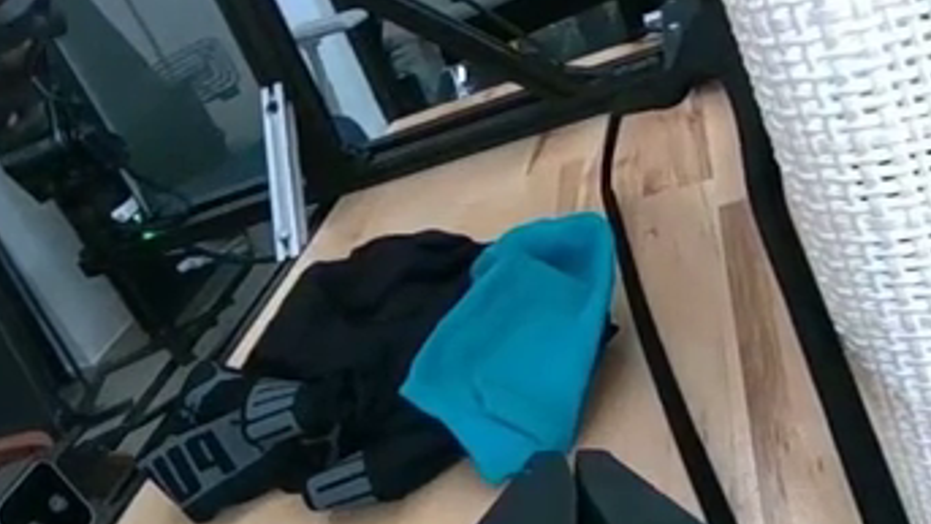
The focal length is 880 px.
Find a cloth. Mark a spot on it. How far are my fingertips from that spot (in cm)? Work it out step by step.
Where the fingertips would meet: pixel (579, 484), depth ~ 10.9 cm
Cloth: pixel (500, 370), depth ~ 37.9 cm
Ahead = object depth - fingertip depth = 37.9 - 10.9 = 27.0 cm
Right of the fingertips ~ -0.8 cm
Down from the fingertips ~ -0.3 cm
Distance = sqrt(ahead**2 + right**2 + down**2) = sqrt(27.0**2 + (-0.8)**2 + (-0.3)**2) = 27.0 cm
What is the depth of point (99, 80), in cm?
229.9
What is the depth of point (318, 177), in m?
0.753
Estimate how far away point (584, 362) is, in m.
0.376
